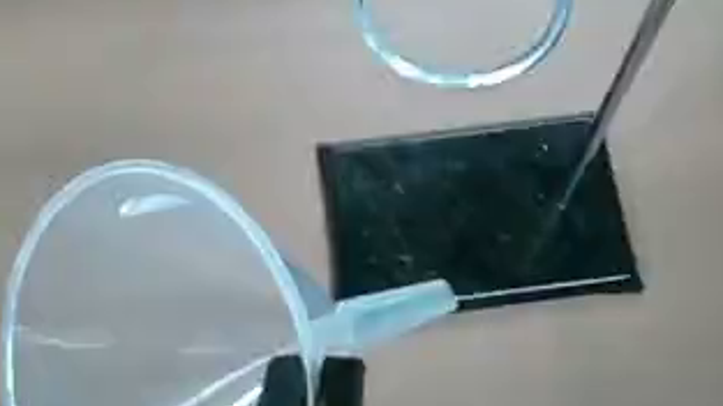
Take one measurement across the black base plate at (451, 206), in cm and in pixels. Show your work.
Physical size ≈ 20.3 cm
Opposite edges: (328, 233), (618, 202)
Size in the image = √((618 - 328)² + (233 - 202)²) = 292 px
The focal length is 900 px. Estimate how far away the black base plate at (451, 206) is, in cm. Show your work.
Distance from the camera = focal length · physical size / size in the image = 900 · 20.3 / 292 = 62.6 cm
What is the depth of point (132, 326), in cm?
22.3
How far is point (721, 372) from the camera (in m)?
0.586
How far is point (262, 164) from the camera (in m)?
0.653
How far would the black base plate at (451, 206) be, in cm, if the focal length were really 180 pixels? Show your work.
Distance from the camera = focal length · physical size / size in the image = 180 · 20.3 / 292 = 12.5 cm
